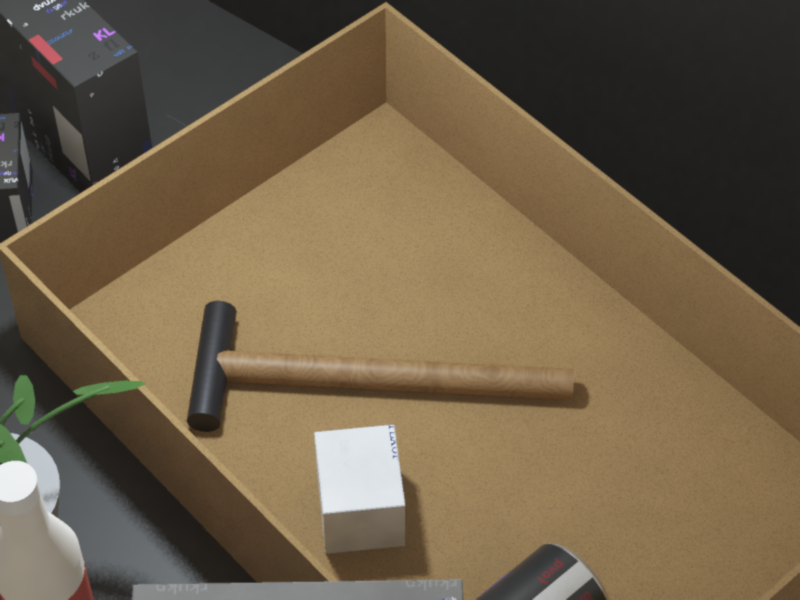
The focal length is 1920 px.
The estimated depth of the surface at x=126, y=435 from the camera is 149 cm.
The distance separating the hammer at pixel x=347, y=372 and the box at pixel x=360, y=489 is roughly 14 cm.
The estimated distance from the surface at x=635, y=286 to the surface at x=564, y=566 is 30 cm.
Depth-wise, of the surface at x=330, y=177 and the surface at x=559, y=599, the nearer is the surface at x=559, y=599.
